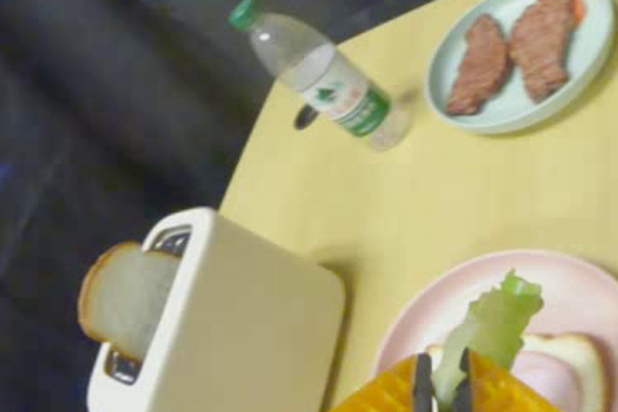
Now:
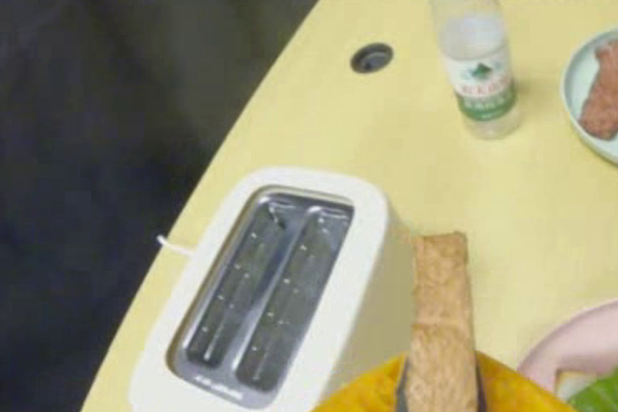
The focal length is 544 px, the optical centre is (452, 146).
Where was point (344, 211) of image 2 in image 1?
[187, 233]
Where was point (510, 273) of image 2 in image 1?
[403, 262]
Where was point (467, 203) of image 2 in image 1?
[366, 214]
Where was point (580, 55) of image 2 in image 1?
[447, 44]
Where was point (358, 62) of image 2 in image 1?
[299, 121]
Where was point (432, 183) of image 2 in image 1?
[341, 205]
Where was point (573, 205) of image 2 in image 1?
[453, 184]
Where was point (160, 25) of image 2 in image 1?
[157, 138]
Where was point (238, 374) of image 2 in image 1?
[128, 367]
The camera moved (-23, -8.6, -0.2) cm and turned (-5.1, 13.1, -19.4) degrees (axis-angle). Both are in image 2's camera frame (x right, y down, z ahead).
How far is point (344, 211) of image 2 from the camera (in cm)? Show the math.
In image 1: (187, 233)
Lens distortion: too large to triangulate
Depth ≈ 33.0 cm
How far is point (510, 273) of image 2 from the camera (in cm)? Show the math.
In image 1: (403, 262)
Lens distortion: too large to triangulate
Depth ≈ 45.7 cm
